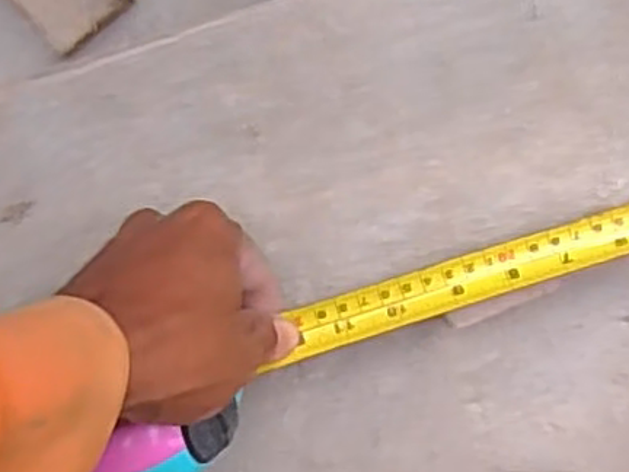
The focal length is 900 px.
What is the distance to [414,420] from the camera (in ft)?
1.519

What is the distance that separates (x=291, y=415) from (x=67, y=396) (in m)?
0.224

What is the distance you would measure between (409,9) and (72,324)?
21.0 cm

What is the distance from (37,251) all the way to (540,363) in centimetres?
25.9

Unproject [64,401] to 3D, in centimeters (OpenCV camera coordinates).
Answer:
(-6.8, 4.5, 25.0)

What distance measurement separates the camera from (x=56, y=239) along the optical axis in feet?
1.384

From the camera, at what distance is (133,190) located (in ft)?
1.358

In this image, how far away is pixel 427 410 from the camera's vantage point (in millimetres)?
463

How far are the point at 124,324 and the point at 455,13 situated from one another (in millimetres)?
207

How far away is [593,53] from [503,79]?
0.135ft

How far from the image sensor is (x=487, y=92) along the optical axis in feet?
1.309

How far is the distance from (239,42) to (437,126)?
9.5 cm

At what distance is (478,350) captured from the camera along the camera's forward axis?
0.467 m

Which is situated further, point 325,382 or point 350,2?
point 325,382

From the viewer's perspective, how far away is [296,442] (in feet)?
1.521

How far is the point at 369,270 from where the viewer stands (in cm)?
41.1

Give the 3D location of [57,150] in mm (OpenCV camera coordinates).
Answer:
(-115, -38, 408)

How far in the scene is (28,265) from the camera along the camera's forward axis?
0.424m

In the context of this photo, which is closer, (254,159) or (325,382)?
(254,159)

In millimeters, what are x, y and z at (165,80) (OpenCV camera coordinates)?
(-65, -68, 397)
